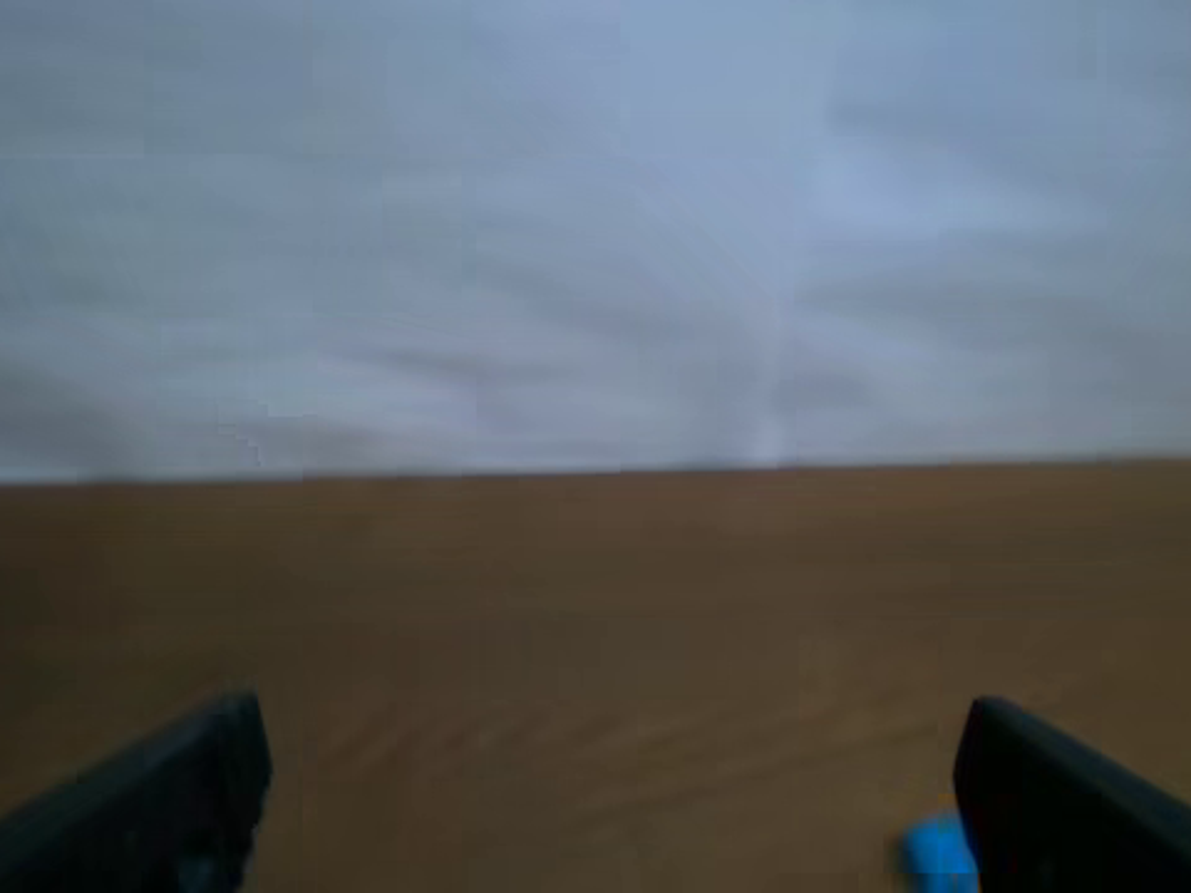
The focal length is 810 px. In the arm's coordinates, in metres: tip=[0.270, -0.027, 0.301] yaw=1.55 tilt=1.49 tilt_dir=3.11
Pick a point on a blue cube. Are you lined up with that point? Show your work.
Blue cube: at (936, 852)
Going straight down, the gripper lands: below the picture
Error right in the picture ≈ 0.178 m
Error up in the picture ≈ 0.181 m
Picture right, in the arm's axes = (cos(yaw), sin(yaw)) = (cos(1.55), sin(1.55)) = (0.021, 1.000)
Picture up, in the arm's axes = (-sin(yaw), cos(yaw)) = (-1.000, 0.021)
Move = error right × picture right + error up × picture up = 0.178 × (0.021, 1.000) + 0.181 × (-1.000, 0.021) = (-0.177, 0.182) m
Goal = tip + move = (0.270, -0.027) + (-0.177, 0.182) = (0.093, 0.155) m
Length of the move = √((-0.177)² + 0.182²) = 0.254 m
Lined up (within 0.02 m)? 0.254 ≥ 0.02, so no
